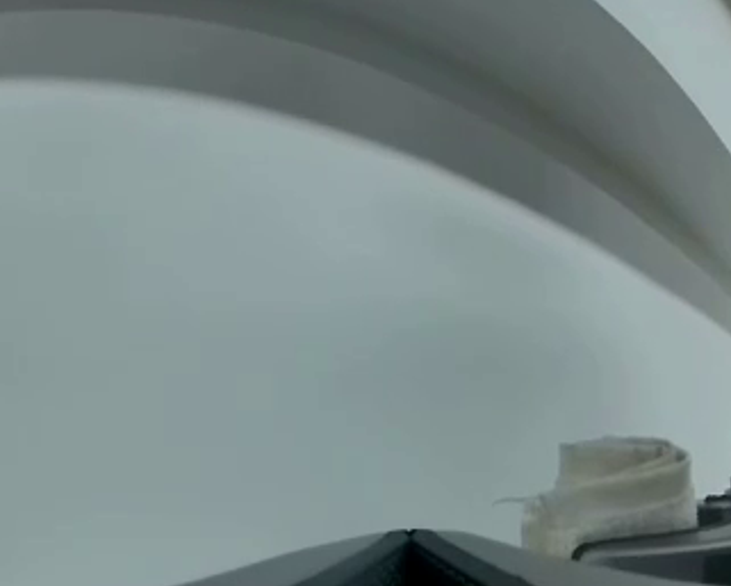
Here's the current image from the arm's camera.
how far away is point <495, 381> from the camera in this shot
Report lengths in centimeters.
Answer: 32.8 centimeters.
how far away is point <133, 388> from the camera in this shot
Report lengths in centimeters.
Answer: 23.7 centimeters.
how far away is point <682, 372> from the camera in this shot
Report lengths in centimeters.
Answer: 44.4 centimeters.
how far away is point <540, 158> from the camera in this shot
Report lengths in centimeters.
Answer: 37.8 centimeters.
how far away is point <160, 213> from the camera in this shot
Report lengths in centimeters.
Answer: 25.7 centimeters.
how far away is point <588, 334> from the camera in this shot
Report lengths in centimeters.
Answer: 37.6 centimeters.
